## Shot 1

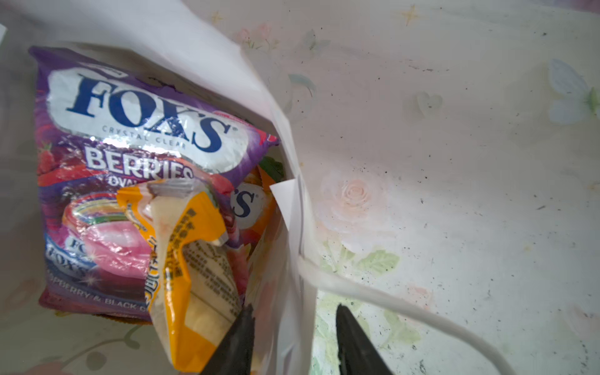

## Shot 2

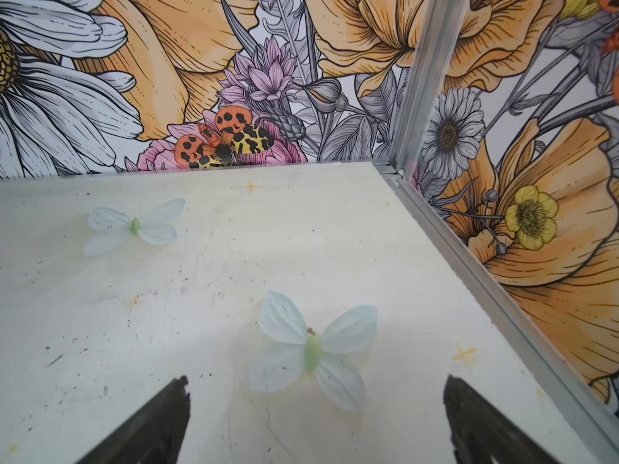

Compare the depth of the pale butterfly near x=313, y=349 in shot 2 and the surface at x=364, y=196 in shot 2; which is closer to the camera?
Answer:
The pale butterfly near x=313, y=349 in shot 2.
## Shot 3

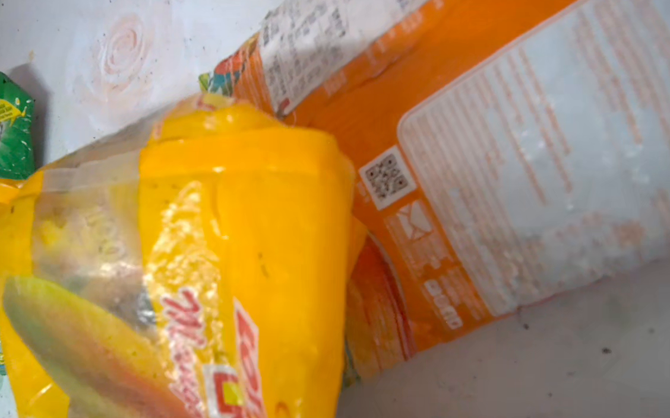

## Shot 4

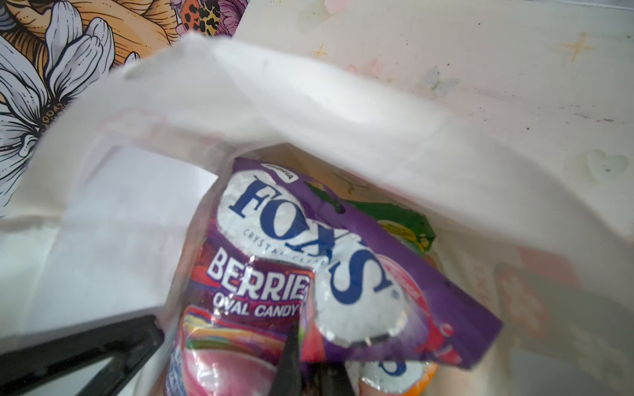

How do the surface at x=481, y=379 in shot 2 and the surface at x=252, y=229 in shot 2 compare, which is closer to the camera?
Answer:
The surface at x=481, y=379 in shot 2.
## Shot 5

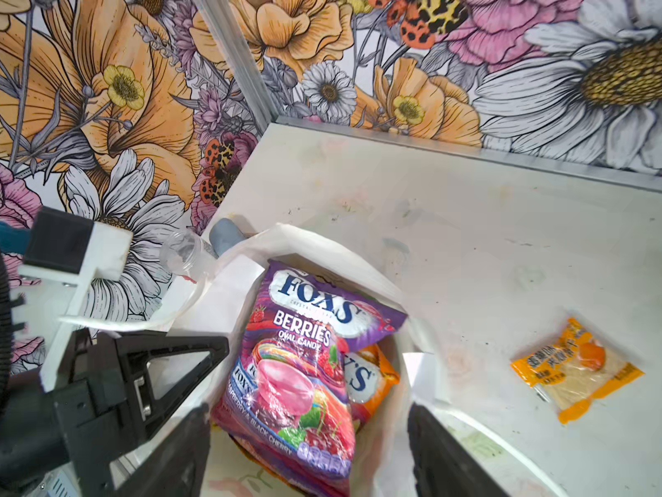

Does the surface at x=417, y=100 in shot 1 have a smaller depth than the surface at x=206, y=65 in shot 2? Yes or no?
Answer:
Yes.
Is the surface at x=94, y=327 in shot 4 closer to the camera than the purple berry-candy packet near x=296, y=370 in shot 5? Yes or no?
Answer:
Yes.
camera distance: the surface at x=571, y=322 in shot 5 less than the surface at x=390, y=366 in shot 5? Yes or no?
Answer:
No.
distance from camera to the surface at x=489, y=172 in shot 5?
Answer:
504 mm.
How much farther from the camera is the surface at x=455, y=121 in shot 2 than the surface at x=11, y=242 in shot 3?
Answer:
253 mm.
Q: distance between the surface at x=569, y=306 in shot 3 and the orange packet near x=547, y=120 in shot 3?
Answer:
55 mm.
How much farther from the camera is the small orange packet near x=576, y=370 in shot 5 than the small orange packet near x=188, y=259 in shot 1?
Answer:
253 mm.
